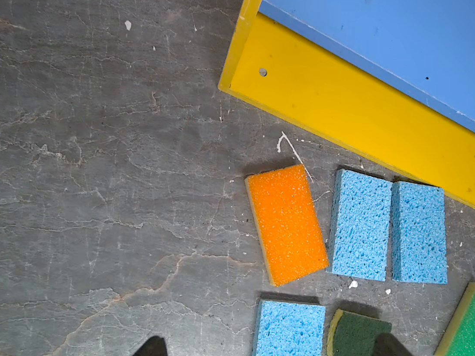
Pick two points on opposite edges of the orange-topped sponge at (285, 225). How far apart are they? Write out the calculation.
True size ≈ 6.9 cm
Endpoints: (258, 232), (316, 217)
Size in pixels = sqrt((316 - 258)^2 + (232 - 217)^2) = 60 px
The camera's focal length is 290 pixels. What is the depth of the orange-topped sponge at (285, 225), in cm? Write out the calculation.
Depth = focal length * true size / size in pixels = 290 * 6.9 / 60 = 33.4 cm
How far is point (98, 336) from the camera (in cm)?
26.8
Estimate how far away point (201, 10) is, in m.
0.345
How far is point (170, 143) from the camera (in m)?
0.313
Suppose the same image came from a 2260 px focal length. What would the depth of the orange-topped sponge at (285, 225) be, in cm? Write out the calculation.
Depth = focal length * true size / size in pixels = 2260 * 6.9 / 60 = 259.9 cm
